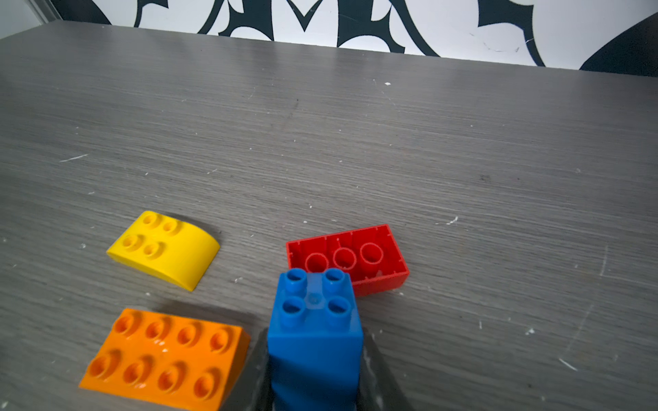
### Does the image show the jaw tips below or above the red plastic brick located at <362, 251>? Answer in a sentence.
In the image, the jaw tips are below the red plastic brick located at <362, 251>.

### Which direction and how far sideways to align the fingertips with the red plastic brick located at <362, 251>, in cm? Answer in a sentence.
The lateral move that lines the hand up with the red plastic brick located at <362, 251> is 2.3 centimeters right.

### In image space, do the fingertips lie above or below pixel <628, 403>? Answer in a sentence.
The fingertips appear above pixel <628, 403> in the picture.

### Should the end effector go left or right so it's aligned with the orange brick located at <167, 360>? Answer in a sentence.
In this image, the orange brick located at <167, 360> sits on the gripper's left.

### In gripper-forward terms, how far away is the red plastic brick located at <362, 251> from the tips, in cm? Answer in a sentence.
Only counting the approach direction, the red plastic brick located at <362, 251> is forward of the fingertip plane by 3.9 centimeters.

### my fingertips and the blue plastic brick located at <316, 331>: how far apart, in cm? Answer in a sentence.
From the fingertips, the distance to the blue plastic brick located at <316, 331> comes to 2.8 centimeters.

